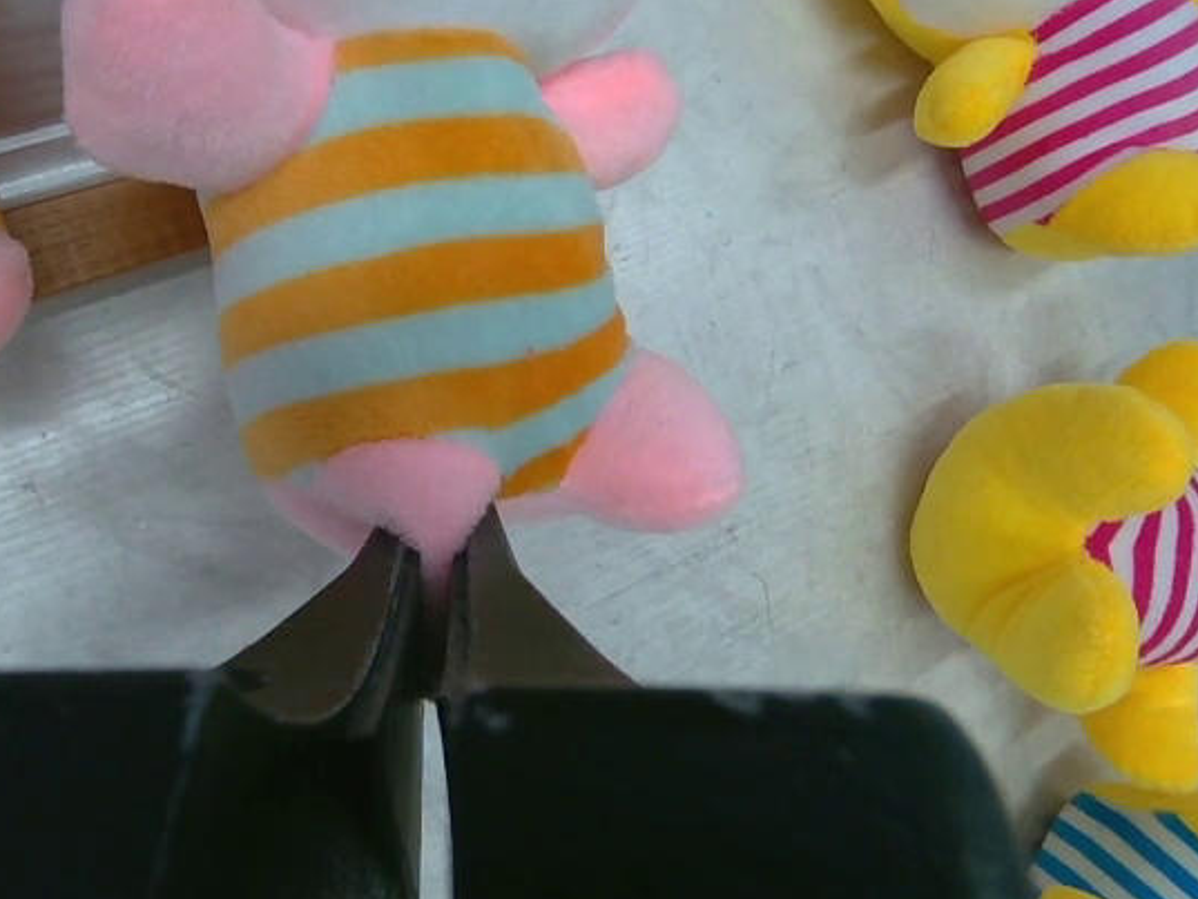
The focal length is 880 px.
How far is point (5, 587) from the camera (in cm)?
20.5
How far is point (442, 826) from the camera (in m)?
0.053
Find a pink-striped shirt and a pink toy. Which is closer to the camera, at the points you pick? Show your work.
Pink-striped shirt: pixel (1116, 81), depth ≈ 26.2 cm
Pink toy: pixel (337, 52), depth ≈ 12.9 cm
Comparison: 12.9 < 26.2
Answer: pink toy
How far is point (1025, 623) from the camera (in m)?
0.245
